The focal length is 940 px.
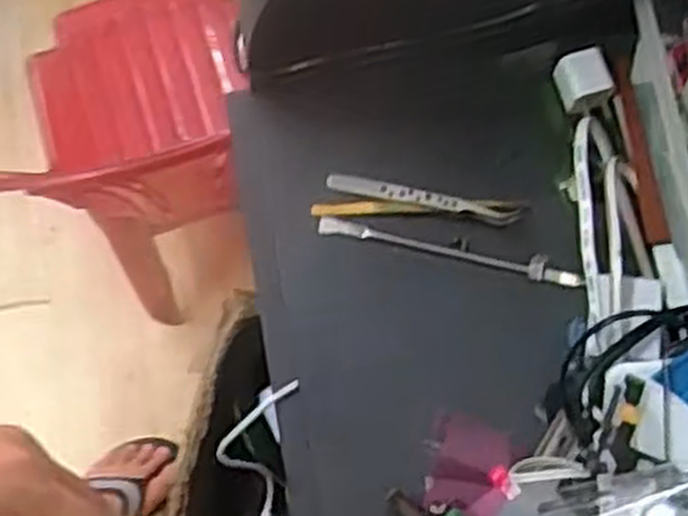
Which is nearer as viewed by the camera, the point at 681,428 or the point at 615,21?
the point at 681,428

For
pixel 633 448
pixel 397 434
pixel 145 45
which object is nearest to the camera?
pixel 633 448

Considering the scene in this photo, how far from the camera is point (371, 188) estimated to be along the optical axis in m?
0.572

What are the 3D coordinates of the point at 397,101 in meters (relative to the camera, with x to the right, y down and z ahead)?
(0.033, -0.096, 0.581)

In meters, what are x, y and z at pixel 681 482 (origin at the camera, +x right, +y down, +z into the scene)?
(0.171, 0.114, 0.471)

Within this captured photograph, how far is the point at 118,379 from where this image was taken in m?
1.349

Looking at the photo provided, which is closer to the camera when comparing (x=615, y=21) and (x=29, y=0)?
(x=615, y=21)

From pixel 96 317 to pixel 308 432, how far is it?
2.794ft

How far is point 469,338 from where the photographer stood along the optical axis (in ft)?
1.836

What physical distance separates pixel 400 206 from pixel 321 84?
8.7cm

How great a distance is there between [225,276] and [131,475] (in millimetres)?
298

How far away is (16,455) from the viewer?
0.340 m

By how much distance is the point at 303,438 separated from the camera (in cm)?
56.8

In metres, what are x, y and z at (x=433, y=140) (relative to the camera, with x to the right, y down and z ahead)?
(0.055, -0.072, 0.582)

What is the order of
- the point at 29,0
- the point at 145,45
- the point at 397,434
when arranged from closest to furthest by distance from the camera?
the point at 397,434
the point at 145,45
the point at 29,0

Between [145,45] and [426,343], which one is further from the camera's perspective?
[145,45]

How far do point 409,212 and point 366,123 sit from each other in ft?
0.204

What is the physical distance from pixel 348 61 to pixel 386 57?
0.023 metres

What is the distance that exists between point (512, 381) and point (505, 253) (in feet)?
0.253

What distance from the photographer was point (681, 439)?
0.493 metres

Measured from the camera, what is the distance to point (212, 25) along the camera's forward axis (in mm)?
1132

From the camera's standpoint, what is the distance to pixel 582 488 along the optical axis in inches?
19.32

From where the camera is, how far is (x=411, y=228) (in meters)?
0.570
